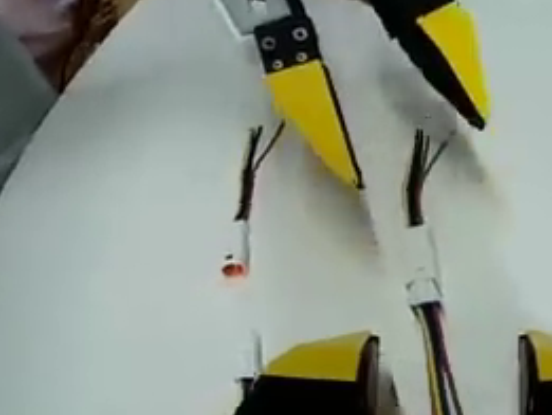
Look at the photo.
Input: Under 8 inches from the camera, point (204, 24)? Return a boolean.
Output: False
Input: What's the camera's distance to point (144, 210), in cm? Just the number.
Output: 23.7
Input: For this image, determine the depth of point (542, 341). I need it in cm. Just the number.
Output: 9.5
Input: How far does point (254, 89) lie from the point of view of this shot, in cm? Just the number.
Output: 29.3
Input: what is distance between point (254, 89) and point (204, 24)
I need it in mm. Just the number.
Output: 179
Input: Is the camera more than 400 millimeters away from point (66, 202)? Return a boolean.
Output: False
